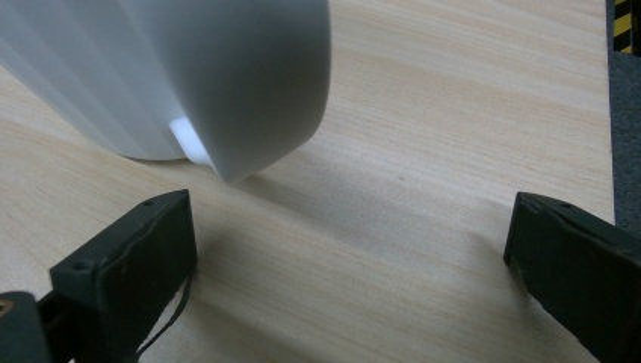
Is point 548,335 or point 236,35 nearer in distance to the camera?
point 236,35

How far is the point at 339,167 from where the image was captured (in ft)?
0.373

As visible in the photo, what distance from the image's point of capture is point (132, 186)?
0.111 m

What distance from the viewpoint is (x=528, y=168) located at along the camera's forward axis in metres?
0.113

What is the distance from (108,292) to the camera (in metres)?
0.054

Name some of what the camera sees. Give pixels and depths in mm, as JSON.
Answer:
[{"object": "mug", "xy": [173, 68], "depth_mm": 34}]

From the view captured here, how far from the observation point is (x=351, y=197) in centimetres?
10.8

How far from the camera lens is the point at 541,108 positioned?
0.411 ft

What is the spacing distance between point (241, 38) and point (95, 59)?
0.052 meters

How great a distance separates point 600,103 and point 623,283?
10.0cm

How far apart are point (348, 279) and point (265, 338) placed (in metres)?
0.028

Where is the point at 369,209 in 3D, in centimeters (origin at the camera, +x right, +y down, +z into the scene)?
(1.6, 0.9, 10.6)

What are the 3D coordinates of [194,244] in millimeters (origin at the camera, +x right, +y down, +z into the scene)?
(-36, 18, 93)

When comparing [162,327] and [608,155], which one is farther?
[608,155]

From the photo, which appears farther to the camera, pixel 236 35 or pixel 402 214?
pixel 402 214

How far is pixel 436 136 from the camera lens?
11.9 centimetres

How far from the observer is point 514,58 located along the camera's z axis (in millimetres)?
138
